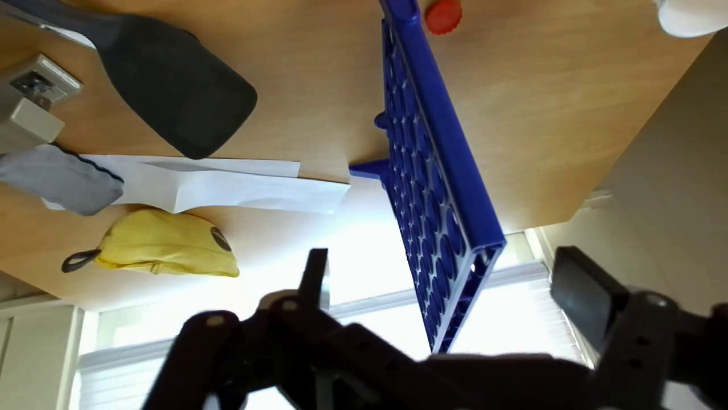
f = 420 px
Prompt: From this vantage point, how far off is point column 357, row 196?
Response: The depth is 56.9 centimetres.

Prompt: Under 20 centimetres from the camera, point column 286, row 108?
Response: No

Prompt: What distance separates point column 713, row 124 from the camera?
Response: 76.3 centimetres from the camera.

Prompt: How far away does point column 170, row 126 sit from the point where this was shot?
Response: Roughly 36.2 centimetres from the viewpoint.

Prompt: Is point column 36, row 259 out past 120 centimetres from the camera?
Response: No

